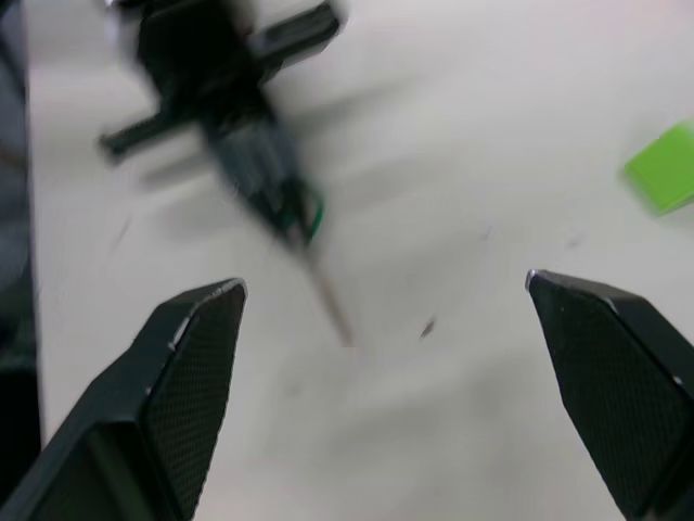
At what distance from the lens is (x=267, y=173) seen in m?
0.17

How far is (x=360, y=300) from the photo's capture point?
17.6cm

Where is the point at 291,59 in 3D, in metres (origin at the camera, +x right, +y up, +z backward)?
(-0.023, 0.082, -0.176)

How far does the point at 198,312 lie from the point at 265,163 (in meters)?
0.11

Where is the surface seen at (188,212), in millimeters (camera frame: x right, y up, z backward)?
(-75, 21, -200)

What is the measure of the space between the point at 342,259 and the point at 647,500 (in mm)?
134

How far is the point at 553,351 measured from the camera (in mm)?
92

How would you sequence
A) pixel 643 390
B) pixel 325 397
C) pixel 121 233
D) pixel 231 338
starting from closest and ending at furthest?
1. pixel 643 390
2. pixel 231 338
3. pixel 325 397
4. pixel 121 233

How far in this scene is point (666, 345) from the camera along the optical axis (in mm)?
64

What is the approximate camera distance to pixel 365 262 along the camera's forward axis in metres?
0.18

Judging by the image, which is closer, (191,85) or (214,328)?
(214,328)

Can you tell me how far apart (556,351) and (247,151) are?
5.29 inches

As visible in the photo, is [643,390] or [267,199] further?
[267,199]

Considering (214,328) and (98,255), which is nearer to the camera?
(214,328)

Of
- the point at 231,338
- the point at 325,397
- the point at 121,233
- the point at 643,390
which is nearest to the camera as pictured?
the point at 643,390

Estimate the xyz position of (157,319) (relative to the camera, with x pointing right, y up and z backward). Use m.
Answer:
(-0.032, -0.011, -0.072)

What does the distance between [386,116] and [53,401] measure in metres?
0.20

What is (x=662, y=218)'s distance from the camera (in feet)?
0.63

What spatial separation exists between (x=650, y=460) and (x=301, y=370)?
4.61 inches

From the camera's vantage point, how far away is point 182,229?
0.20 metres

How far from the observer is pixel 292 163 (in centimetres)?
17.9

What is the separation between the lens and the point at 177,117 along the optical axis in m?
0.17

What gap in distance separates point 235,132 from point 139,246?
0.07m
